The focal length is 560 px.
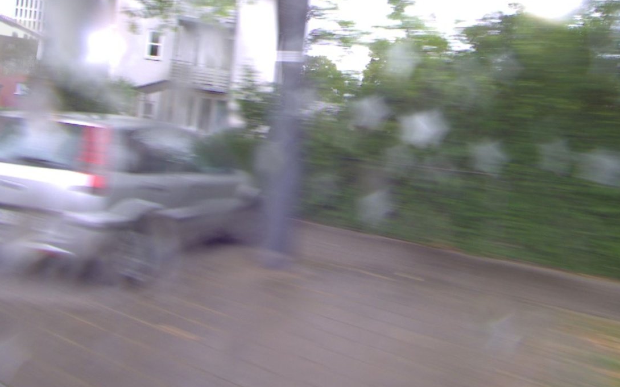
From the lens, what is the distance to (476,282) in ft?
22.4

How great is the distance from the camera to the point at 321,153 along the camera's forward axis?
1045 cm

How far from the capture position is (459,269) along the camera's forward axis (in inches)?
296

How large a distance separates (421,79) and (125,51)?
1934 cm

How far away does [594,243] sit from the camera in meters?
7.89

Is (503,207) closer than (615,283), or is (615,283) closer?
(615,283)

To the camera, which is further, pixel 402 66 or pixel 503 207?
pixel 402 66

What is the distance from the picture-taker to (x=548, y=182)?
26.9 ft

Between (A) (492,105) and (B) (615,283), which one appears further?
(A) (492,105)

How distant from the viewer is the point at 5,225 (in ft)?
16.0

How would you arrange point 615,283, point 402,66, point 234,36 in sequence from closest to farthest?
point 615,283 → point 402,66 → point 234,36

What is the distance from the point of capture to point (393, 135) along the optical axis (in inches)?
458

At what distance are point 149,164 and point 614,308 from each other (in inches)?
211

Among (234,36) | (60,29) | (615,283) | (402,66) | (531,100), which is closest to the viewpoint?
(615,283)

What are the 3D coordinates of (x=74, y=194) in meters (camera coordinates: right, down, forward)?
(-1.94, 0.00, 4.73)

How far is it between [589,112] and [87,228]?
692 cm

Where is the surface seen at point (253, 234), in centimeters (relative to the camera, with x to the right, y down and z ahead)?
(-78, 54, 786)

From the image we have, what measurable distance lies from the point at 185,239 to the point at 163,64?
72.1 ft

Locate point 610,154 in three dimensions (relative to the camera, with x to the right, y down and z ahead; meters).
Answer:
(4.25, -0.54, 7.74)

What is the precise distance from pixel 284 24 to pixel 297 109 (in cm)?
95

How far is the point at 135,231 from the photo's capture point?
17.1 ft

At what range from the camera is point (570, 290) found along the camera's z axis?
22.6 feet

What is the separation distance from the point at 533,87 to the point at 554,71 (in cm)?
40
